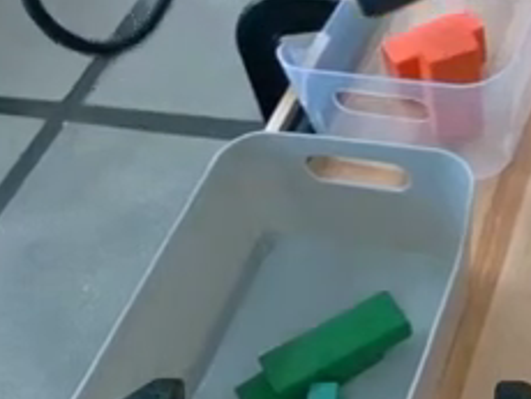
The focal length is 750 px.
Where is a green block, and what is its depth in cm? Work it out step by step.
Location: (338, 349)
Edges: (272, 385), (402, 315)
Span in the image = sqrt((402 - 272)^2 + (385 - 315)^2) = 148 px
Physical span: about 7.3 cm
Distance from the camera = focal length * physical span / span in the image = 750 * 7.3 / 148 = 37.0 cm
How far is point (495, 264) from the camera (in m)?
0.411
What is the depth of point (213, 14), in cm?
236.6
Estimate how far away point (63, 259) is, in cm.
188.6
